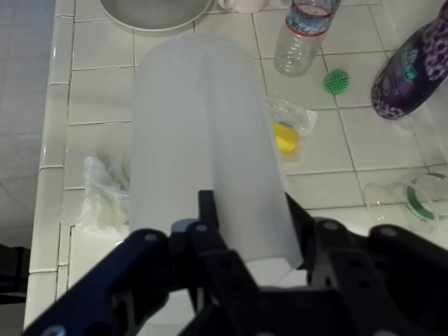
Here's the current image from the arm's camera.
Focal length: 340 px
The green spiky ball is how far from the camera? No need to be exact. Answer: 22 inches
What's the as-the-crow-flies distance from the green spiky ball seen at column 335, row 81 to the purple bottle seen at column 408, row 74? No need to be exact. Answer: 4 inches
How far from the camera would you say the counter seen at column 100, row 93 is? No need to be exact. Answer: 22 inches
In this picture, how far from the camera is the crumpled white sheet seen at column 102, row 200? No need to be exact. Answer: 19 inches
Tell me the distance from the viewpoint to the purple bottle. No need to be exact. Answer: 18 inches
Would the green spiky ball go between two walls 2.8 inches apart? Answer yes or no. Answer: Yes
